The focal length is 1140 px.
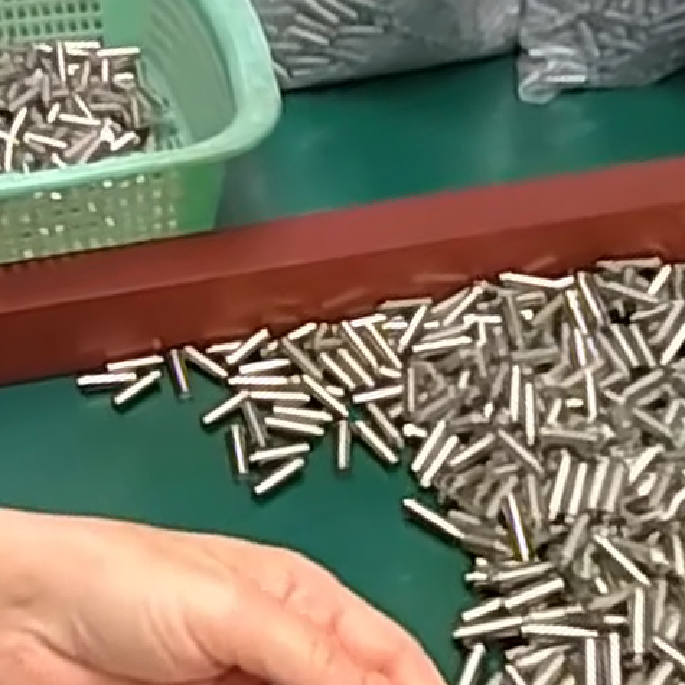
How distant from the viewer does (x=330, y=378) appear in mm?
427

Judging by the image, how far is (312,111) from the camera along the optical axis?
568mm

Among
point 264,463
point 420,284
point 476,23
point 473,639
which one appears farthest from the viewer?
point 476,23

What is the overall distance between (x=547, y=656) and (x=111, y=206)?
241 millimetres

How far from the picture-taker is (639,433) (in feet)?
1.312

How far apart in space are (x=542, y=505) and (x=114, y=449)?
14.8 cm

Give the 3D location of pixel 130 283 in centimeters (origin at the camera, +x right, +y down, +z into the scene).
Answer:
(-7.6, -2.1, 40.6)

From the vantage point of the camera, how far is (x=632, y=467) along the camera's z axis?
0.383 meters

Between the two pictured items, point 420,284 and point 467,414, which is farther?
point 420,284

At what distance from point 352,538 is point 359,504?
1.4 centimetres

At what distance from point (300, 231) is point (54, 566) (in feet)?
0.588

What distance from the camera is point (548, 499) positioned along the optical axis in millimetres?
384

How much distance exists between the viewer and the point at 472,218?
44.1 centimetres

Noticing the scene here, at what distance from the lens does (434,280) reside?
1.493ft

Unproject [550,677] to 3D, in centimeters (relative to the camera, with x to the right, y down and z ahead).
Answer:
(5.8, 9.5, 34.5)

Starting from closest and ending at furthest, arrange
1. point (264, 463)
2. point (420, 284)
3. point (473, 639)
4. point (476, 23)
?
point (473, 639), point (264, 463), point (420, 284), point (476, 23)

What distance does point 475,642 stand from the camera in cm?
35.6

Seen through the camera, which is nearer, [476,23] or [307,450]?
[307,450]

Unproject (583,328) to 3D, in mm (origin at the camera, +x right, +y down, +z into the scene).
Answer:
(89, -6, 445)

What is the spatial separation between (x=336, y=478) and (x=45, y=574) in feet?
0.434

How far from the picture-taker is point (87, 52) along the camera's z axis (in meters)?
0.554

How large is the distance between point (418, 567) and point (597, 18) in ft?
0.981

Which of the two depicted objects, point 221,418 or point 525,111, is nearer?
point 221,418
